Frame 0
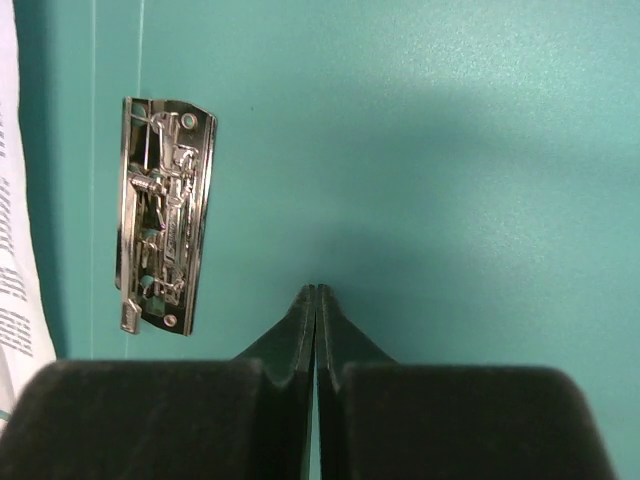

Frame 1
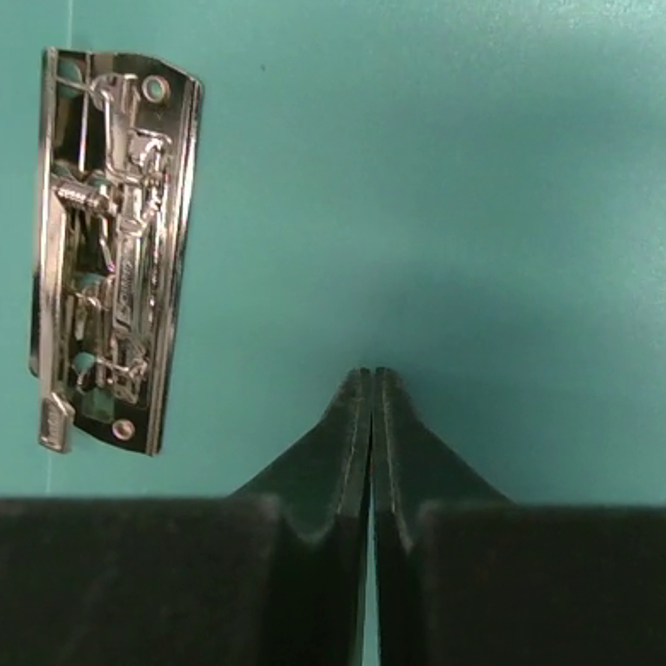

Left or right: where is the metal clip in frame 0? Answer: left
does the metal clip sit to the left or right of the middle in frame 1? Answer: left
